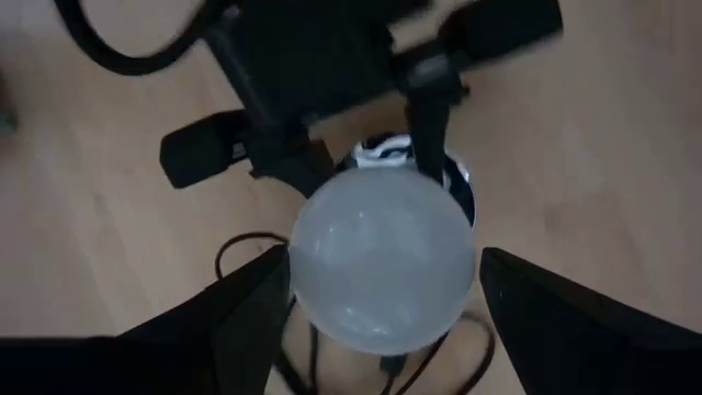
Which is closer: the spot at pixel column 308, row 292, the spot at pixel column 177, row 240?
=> the spot at pixel column 308, row 292
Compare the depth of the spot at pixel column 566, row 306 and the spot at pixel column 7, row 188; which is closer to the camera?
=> the spot at pixel column 566, row 306
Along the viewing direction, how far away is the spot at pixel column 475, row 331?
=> 0.232 m
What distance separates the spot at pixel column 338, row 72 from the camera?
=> 0.105 m
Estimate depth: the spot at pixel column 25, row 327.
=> 0.315 m
